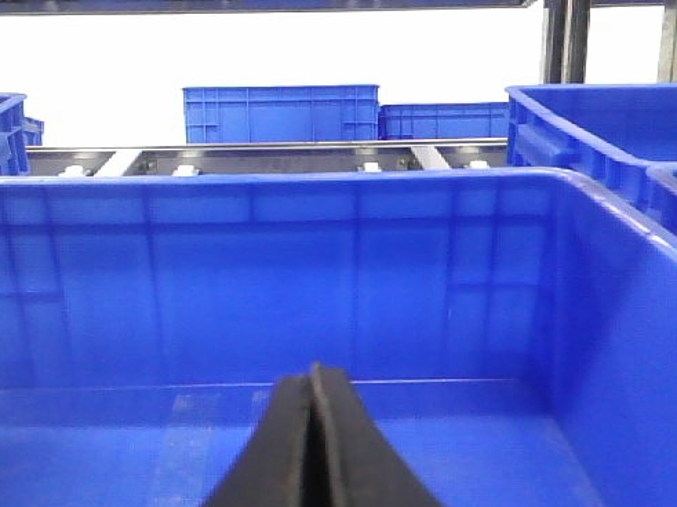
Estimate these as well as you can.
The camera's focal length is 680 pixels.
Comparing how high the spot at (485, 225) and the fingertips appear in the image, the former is higher.
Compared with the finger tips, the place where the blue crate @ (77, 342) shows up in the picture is higher.
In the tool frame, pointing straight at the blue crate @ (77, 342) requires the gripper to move down.
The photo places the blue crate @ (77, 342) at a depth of 0.485 m.
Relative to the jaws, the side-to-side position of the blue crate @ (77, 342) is 0.163 m to the left.
